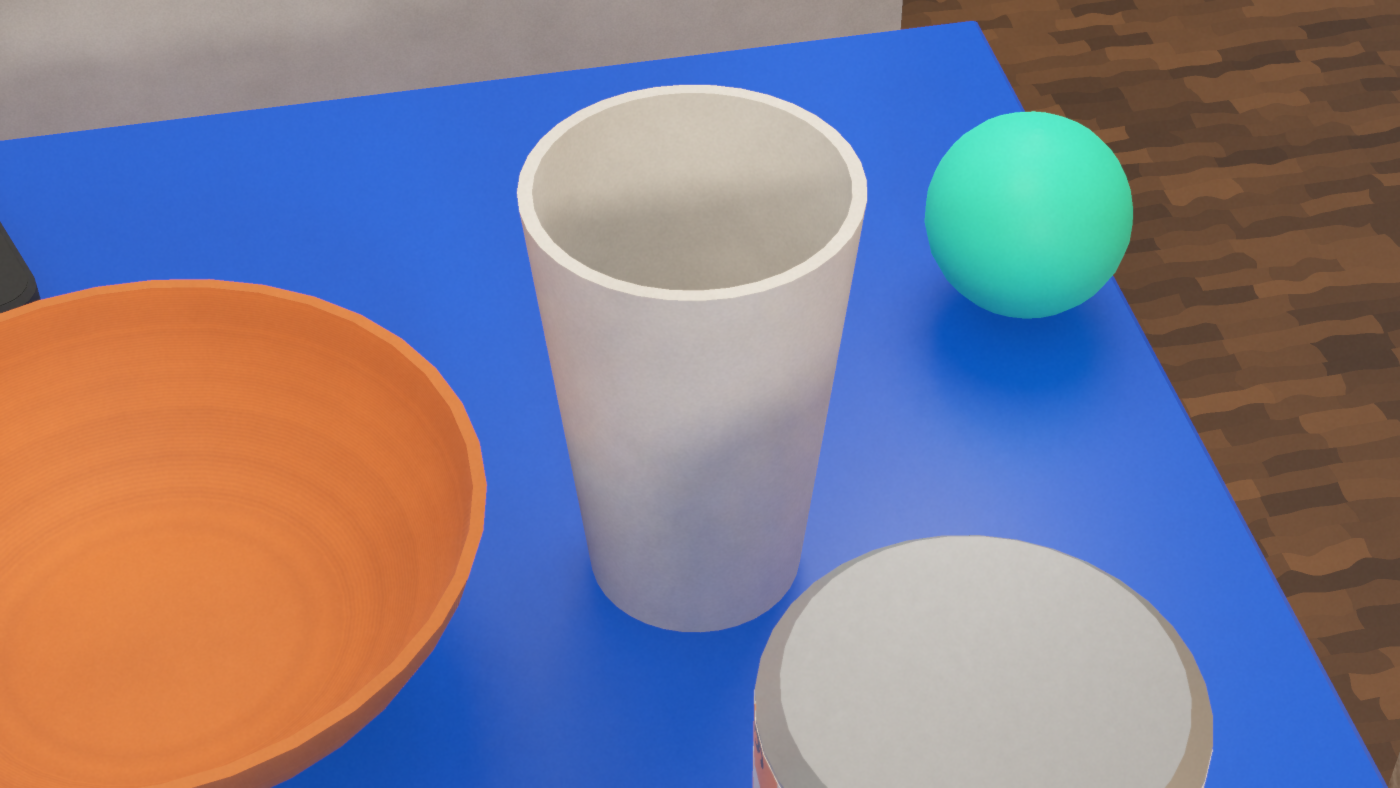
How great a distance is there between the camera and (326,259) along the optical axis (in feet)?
1.985

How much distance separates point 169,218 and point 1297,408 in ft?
3.835

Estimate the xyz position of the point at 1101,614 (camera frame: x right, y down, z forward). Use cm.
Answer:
(6.7, 3.7, 36.5)

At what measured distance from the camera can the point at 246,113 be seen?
0.655m

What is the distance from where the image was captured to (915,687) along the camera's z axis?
0.354 meters

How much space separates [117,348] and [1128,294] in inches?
50.49

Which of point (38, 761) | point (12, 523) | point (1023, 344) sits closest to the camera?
point (38, 761)

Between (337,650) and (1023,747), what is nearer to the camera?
(1023,747)

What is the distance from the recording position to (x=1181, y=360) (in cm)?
166.4

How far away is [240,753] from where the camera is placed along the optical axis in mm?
476

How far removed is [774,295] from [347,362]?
0.451 ft

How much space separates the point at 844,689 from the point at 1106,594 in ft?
0.161

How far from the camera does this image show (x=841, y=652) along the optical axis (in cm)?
35.9

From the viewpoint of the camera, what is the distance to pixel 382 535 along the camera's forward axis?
511mm

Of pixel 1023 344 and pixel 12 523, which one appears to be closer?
pixel 12 523

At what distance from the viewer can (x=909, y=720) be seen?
1.145ft

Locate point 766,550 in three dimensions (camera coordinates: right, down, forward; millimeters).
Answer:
(15, 35, 492)

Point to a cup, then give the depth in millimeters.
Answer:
(693, 369), 438 millimeters
